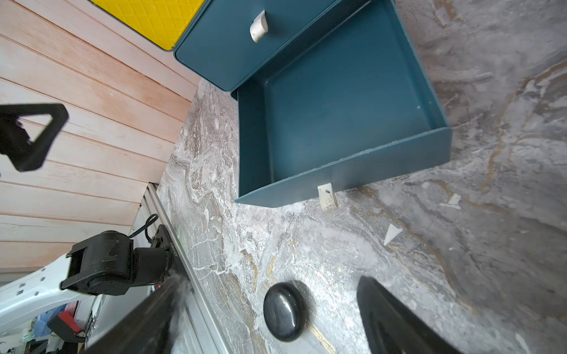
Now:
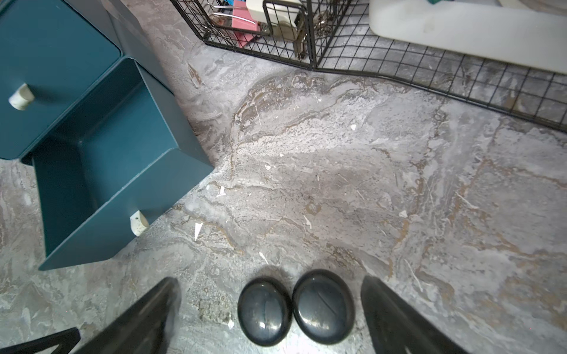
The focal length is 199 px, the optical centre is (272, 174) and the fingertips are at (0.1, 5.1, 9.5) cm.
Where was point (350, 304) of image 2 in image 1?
out of view
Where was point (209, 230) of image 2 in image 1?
[413, 245]
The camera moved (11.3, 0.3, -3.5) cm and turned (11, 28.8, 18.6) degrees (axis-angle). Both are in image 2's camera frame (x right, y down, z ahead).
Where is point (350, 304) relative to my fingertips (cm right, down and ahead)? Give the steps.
Match in image 1: out of view, so can't triangulate
Depth ≈ 15.3 cm
Right of the camera ≈ 6.1 cm
Down from the camera ≈ 9.4 cm
Offset = (right, down, depth) - fingertips = (6.1, 9.4, 15.3) - (0.1, 5.1, 9.5) = (6.0, 4.3, 5.8) cm
Is that point where the fingertips would close? no
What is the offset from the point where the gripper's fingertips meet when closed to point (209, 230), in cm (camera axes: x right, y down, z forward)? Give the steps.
Match in image 1: (413, 245)
Lens distortion: small
Without the rotation = (413, 245) rotated by (-11, -28.8, -18.6) degrees = (318, 243)
Shift in x = 318 - 209 = 109 px
Pixels from centre = 318 - 272 = 46 px
Depth = (focal length · move right - pixels from centre · move ahead) / shift = (199 · 11.3 - 46 · (-3.5)) / 109 = (2248.7 - (-161)) / 109 = 2409.7 / 109 = 22.1 cm
Right of the camera ≈ -7.0 cm
Down from the camera ≈ 5.8 cm
Offset = (right, down, depth) - fingertips = (-7.0, 5.8, 22.1) - (0.1, 5.1, 9.5) = (-7.1, 0.7, 12.6) cm
Is that point where the fingertips would close? no
